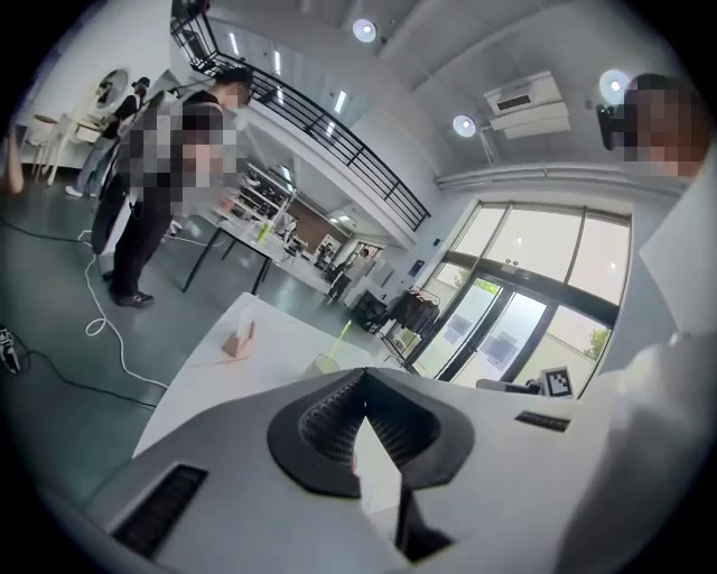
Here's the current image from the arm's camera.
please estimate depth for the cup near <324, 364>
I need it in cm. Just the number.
44.0
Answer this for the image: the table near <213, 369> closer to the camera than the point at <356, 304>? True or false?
true
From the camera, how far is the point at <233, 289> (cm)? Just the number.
187.3
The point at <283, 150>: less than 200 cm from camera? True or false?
false
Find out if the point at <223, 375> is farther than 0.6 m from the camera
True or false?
false
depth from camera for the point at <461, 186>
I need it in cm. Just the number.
405.0
